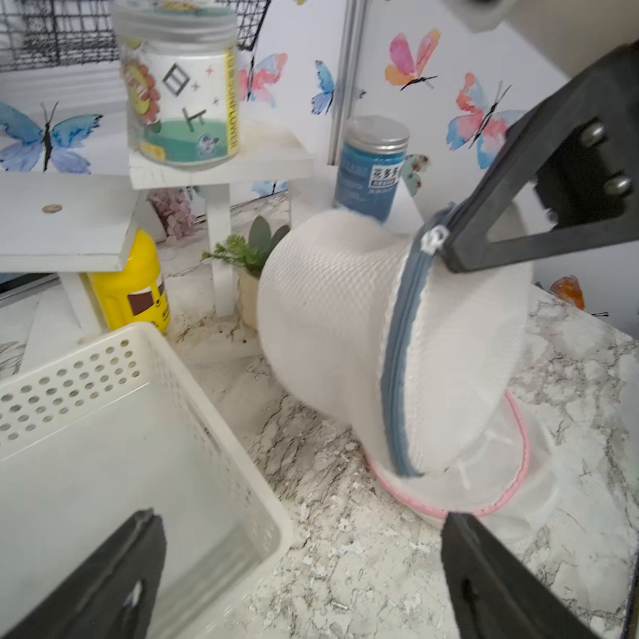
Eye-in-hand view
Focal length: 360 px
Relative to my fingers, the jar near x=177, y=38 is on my left.
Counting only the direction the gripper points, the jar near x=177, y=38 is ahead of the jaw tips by 21.3 cm.
